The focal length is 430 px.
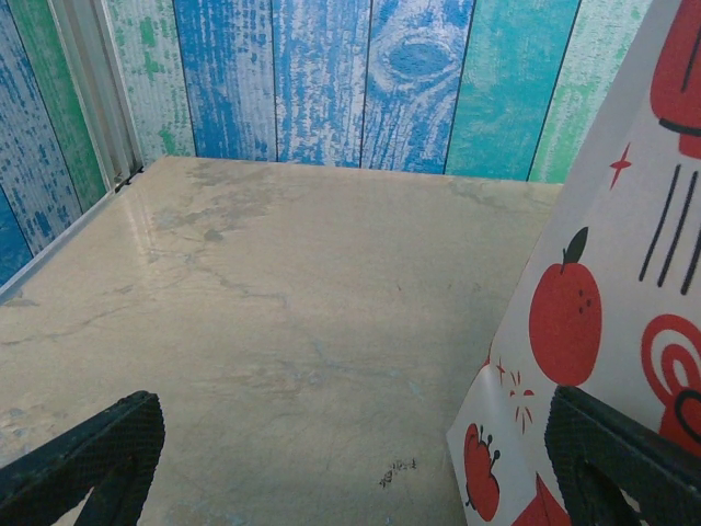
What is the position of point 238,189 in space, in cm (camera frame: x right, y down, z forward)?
(-11.1, -7.3, 41.7)

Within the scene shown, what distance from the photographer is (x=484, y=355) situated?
262 mm

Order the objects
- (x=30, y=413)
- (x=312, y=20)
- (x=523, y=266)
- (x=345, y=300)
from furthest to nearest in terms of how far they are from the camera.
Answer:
(x=312, y=20)
(x=523, y=266)
(x=345, y=300)
(x=30, y=413)

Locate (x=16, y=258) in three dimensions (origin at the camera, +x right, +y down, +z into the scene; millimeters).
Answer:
(-290, -5, 365)

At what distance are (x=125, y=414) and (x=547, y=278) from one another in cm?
11.7

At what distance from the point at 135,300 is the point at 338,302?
0.448 ft

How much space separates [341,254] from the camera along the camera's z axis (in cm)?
33.8

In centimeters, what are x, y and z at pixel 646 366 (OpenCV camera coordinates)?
(6.2, 2.2, 8.9)

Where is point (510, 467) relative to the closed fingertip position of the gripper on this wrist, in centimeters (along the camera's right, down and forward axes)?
(5.3, 3.5, 4.7)

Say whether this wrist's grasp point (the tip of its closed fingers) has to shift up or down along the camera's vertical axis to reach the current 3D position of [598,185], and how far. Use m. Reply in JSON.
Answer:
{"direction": "up", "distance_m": 0.054}

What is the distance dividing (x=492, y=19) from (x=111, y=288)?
40.1cm

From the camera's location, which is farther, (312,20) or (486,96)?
(486,96)

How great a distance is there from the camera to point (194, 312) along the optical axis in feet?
0.92

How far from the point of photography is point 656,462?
0.204ft

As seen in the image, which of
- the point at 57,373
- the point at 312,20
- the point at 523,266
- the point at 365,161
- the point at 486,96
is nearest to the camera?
the point at 57,373

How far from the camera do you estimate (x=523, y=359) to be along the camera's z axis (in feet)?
0.46

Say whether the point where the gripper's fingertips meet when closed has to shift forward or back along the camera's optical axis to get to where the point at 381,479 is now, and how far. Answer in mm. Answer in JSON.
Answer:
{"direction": "forward", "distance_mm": 102}

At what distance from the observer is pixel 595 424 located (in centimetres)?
7.7

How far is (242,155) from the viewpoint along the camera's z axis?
0.49m

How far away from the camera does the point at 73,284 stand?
0.966 feet

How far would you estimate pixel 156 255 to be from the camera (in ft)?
1.07

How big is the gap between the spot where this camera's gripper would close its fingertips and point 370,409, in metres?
0.14

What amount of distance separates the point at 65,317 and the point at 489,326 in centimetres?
27.4

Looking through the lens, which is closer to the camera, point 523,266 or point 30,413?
point 30,413

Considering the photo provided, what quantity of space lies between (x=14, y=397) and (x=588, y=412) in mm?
267

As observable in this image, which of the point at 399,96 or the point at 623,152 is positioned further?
the point at 399,96

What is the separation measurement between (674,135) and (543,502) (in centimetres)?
10.2
